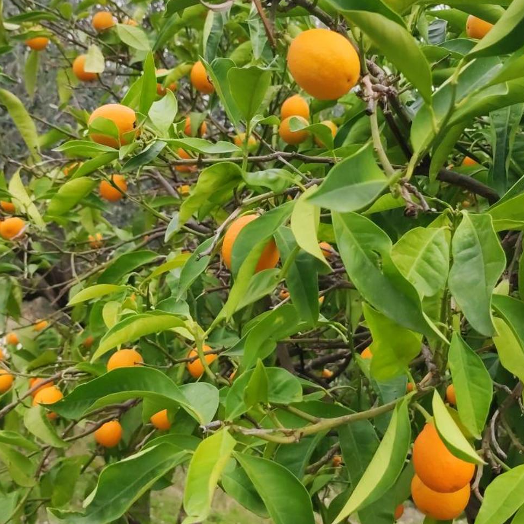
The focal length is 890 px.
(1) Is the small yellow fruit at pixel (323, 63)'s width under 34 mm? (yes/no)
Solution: no
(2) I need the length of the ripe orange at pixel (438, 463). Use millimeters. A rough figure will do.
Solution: 52
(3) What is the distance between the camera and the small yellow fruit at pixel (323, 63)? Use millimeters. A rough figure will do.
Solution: 691
